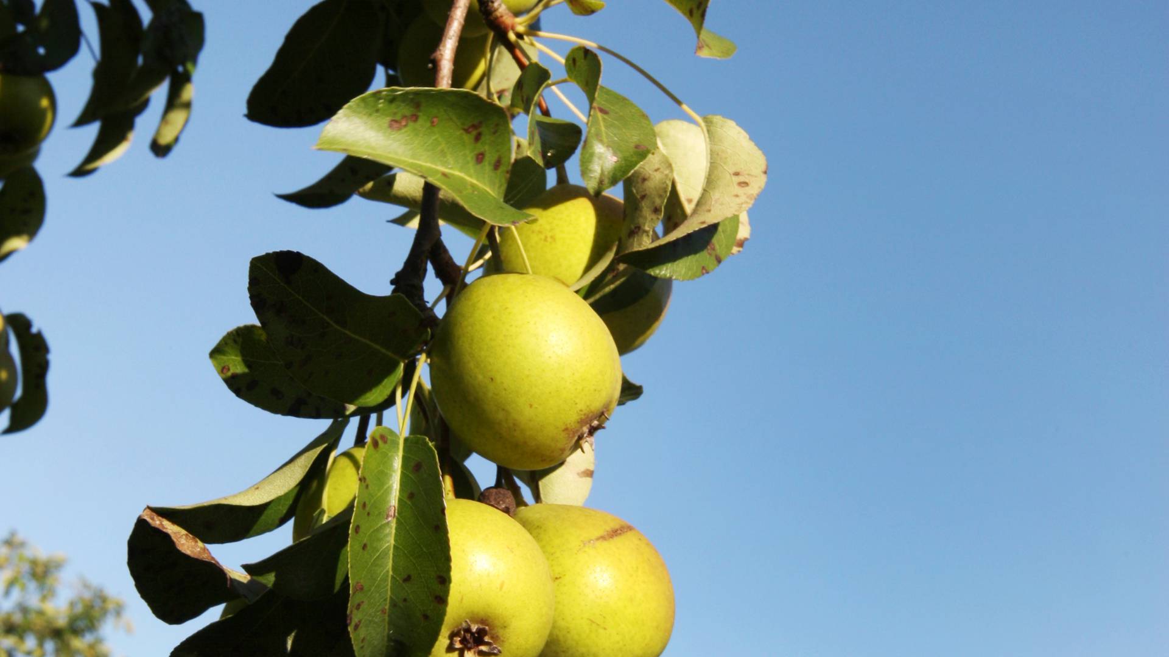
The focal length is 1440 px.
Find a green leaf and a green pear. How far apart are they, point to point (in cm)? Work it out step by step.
Green leaf: pixel (434, 144), depth ≈ 43.7 cm
Green pear: pixel (524, 370), depth ≈ 45.2 cm
Difference across the image ≈ 7.4 cm
Depth difference = 45.2 - 43.7 = 1.5 cm
Total distance = √(difference across the image² + depth difference²) = √(7.4² + 1.5²) = 7.6 cm
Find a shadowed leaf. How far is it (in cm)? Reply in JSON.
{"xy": [257, 497], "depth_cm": 48.2}
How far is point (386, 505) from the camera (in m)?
0.432
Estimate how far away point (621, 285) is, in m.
0.516
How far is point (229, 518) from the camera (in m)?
0.472
